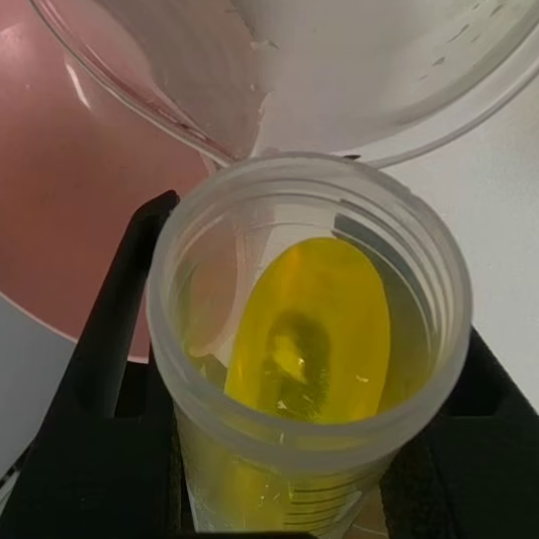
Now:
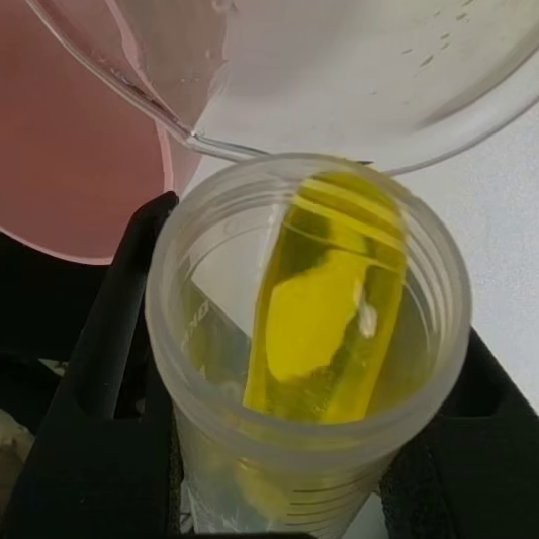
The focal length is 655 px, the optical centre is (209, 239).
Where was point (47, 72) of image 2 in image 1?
[111, 180]
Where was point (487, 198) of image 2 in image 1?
out of view
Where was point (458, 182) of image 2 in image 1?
out of view
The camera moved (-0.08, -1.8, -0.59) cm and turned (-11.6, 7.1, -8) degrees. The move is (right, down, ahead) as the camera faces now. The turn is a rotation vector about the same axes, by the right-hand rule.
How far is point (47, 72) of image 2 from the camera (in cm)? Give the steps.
In image 1: (111, 180)
Lens distortion: small
With the camera's turn undone = (111, 180) rotated by (11.6, -7.1, 8) degrees = (39, 18)
Disparity in y = 18 - 72 = -54 px
Pixels from centre = 18 - 239 = -221 px
Depth = (focal length * move down - pixels from centre * move ahead) / disparity = (655 * (-1.8) - (-221) * (-0.59)) / (-54) = (-1179 - 130.39) / (-54) = -1309.39 / (-54) = 24.2 cm
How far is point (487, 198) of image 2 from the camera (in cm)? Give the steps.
In image 1: out of view, so can't triangulate
Depth ~ 21.1 cm
